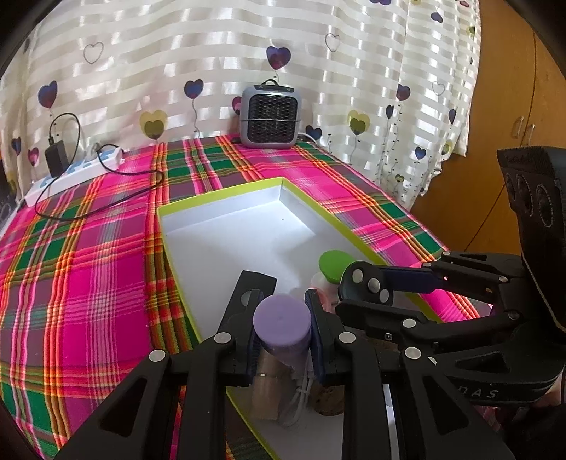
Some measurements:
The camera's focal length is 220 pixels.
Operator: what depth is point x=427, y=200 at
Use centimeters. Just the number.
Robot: 80.7
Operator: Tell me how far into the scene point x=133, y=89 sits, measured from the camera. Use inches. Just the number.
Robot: 11.1
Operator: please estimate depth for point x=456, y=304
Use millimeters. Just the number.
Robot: 182
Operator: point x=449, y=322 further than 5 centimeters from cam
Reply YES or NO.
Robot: YES
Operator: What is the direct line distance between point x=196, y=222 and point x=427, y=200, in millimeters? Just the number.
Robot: 957
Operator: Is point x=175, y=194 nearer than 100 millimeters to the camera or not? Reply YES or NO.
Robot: NO
